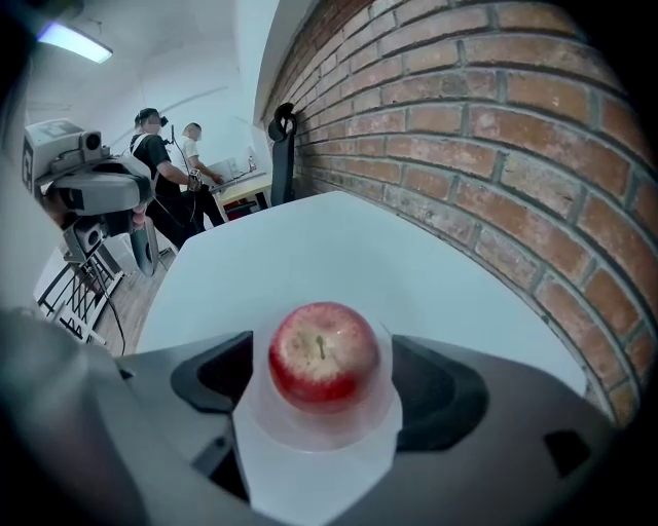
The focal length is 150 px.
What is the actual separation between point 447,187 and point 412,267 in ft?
0.534

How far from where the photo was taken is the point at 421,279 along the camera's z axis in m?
0.210

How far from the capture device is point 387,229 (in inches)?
12.80

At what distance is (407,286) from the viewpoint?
20.7 centimetres

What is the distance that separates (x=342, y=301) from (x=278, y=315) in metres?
0.090

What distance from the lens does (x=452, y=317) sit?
15.6 cm

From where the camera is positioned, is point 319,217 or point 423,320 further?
point 319,217

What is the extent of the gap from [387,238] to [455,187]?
6.28 inches

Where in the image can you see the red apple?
(325, 355)

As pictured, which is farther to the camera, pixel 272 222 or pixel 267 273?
pixel 272 222

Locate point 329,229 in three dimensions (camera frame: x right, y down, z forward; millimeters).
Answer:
(13, -77, 353)

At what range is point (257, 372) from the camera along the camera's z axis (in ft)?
0.471

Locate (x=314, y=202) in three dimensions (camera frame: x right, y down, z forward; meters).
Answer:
(-0.033, -0.203, 0.504)

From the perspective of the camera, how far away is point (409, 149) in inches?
9.91

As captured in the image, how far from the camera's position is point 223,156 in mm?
1700

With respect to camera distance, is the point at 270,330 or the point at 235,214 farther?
the point at 235,214

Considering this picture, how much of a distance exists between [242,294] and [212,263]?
0.501ft

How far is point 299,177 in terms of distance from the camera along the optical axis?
1009mm
